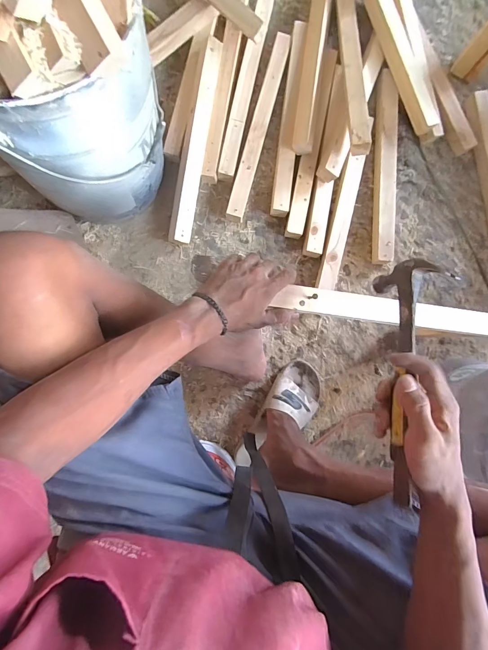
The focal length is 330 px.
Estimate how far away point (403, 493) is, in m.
0.34
